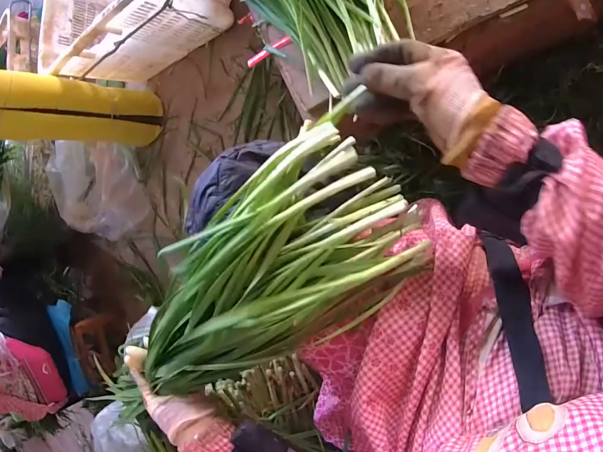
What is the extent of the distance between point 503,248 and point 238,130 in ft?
2.30

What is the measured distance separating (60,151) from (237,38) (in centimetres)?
61.4

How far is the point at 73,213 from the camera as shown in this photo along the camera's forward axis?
1015 mm

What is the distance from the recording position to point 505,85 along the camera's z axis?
49.2cm

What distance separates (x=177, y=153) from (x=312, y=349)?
790 millimetres

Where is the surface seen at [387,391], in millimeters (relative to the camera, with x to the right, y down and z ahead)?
(80, 163, 334)

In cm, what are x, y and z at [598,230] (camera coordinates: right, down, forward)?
(19.8, 0.8, 19.3)

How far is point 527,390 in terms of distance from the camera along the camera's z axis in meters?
0.25

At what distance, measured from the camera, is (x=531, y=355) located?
0.26m

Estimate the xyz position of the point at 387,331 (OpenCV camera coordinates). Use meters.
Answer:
(0.076, 0.097, 0.325)

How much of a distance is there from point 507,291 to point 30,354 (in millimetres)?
1175

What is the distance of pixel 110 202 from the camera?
0.96 metres

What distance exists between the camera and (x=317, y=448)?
0.42 meters

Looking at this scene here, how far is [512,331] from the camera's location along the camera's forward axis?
11.00 inches

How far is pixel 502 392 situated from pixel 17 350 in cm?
116.2

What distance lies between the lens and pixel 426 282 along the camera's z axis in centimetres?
33.7

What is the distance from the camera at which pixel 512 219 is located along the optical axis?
0.26 metres
